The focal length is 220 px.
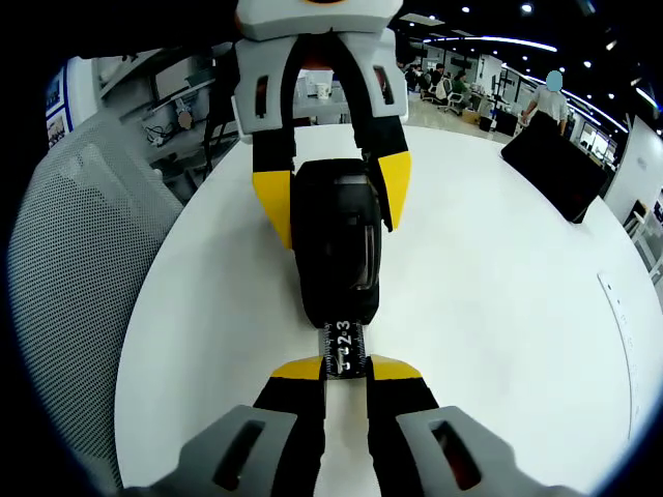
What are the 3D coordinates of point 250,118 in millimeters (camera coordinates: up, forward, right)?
(72, 94, -48)

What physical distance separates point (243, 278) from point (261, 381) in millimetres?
85

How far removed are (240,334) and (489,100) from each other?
5.315 meters

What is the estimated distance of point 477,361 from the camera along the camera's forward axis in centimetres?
11.6

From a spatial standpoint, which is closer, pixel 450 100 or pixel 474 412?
pixel 474 412

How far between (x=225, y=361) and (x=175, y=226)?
19.4cm

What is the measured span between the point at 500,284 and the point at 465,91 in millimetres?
5322

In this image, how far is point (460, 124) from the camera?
310.0cm

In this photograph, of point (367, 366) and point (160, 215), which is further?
point (160, 215)

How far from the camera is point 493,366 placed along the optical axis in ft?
0.366

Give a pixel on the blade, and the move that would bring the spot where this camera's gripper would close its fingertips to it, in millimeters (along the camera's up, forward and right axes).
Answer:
(344, 348), offset (8, -8, -1)

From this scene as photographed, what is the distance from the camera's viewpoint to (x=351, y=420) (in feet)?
0.327

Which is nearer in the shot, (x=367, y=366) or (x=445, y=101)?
(x=367, y=366)

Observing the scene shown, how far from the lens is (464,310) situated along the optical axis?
0.143 m

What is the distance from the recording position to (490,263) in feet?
0.557

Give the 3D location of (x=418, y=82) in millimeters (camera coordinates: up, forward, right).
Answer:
(3932, 3638, 1786)

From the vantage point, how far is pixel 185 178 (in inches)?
45.01

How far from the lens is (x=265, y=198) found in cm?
11.1
